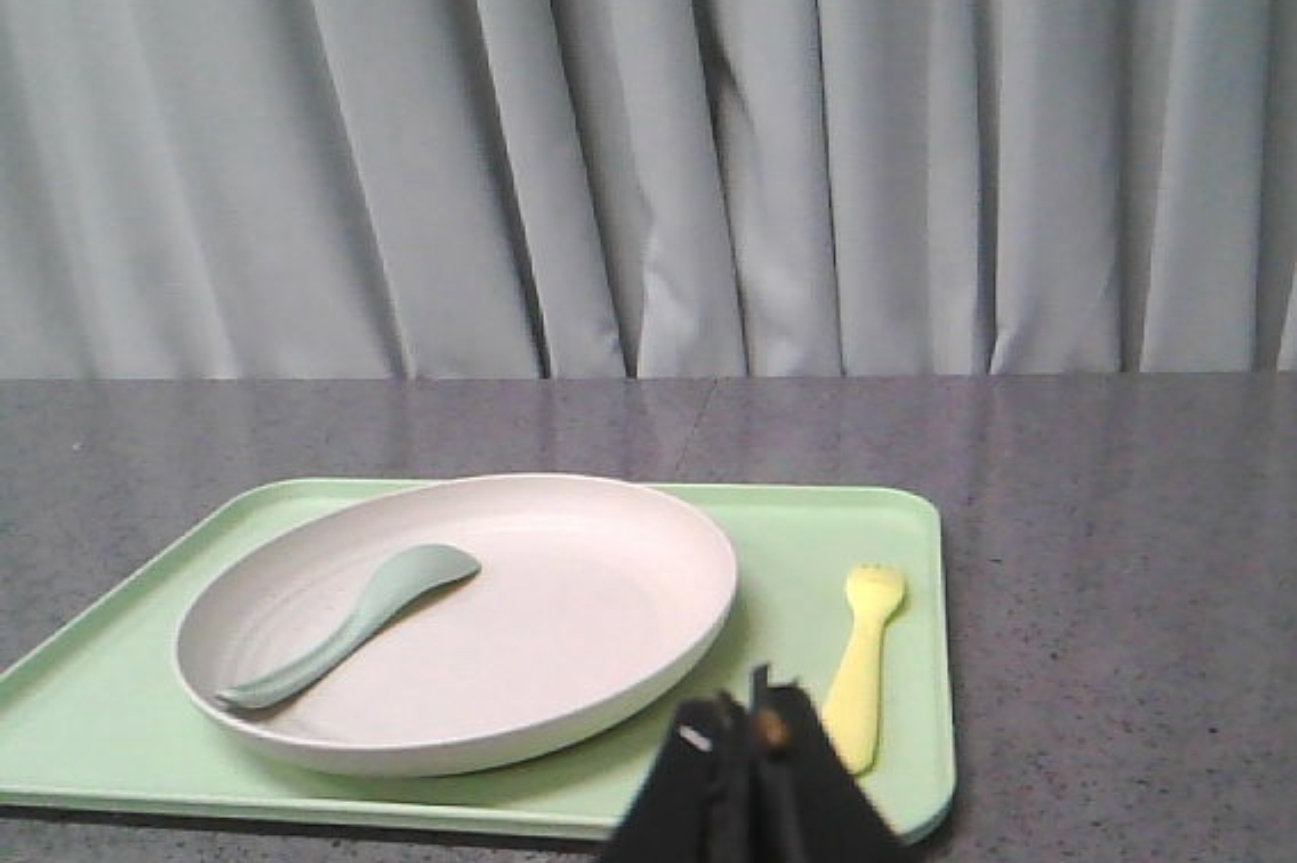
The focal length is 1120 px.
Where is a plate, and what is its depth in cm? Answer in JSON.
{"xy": [601, 592], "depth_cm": 51.3}
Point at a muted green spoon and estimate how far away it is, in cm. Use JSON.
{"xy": [419, 569], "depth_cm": 51.3}
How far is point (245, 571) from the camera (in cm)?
49.9
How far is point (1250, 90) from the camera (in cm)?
69.8
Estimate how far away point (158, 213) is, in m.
0.835
